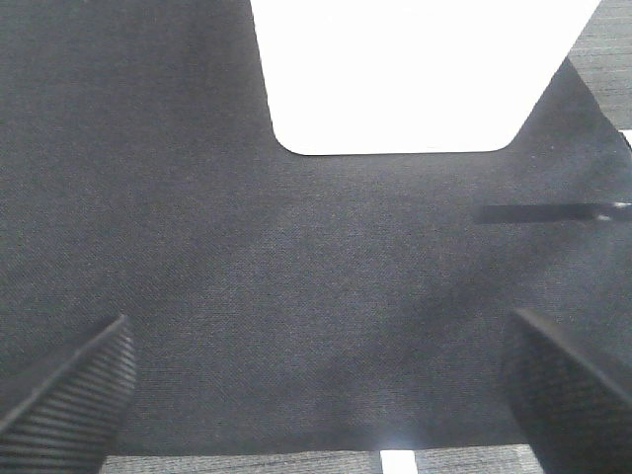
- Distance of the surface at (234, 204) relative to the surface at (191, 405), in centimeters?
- 15.5 cm
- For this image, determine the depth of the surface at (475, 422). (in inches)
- The surface at (475, 422) sits about 12.3 in away.
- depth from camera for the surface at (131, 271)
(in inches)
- The camera is 14.3 in from the surface at (131, 271).
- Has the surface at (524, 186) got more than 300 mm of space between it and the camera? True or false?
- true
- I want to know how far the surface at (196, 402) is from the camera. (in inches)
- About 12.3 in from the camera.
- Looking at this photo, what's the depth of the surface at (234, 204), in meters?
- I'd estimate 0.397 m.
